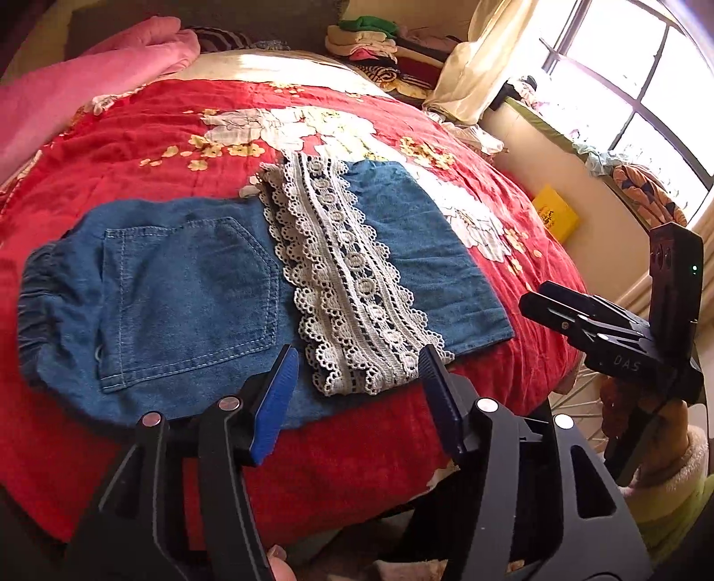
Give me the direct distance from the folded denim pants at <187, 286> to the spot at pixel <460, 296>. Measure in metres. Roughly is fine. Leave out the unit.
0.20
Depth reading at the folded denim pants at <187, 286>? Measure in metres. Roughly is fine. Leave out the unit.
0.14
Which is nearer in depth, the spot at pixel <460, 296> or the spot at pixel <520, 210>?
spot at pixel <460, 296>
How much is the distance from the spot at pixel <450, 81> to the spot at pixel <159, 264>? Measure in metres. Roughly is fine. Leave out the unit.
1.94
